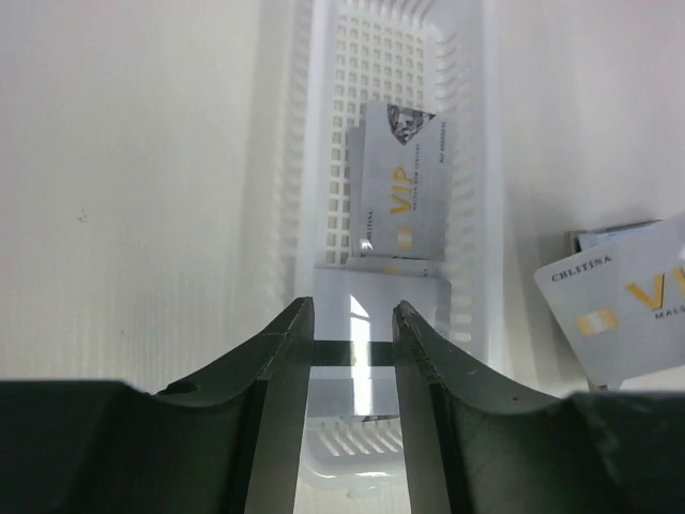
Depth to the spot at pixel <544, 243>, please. 27.7 centimetres or so.
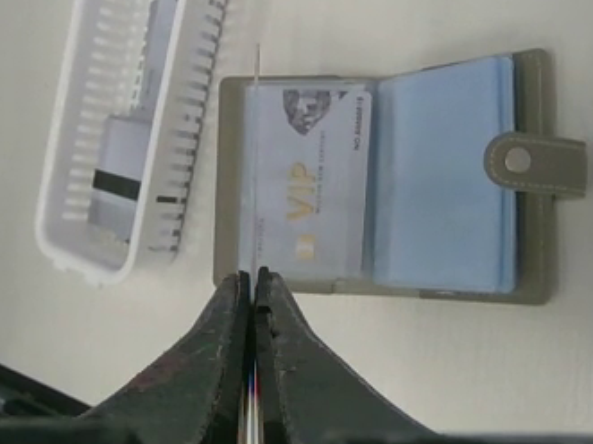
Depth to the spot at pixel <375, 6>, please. 34.2 centimetres or so.
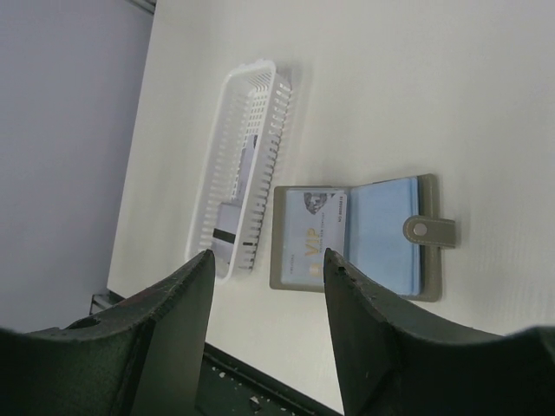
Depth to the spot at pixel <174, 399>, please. 8.7 centimetres or so.
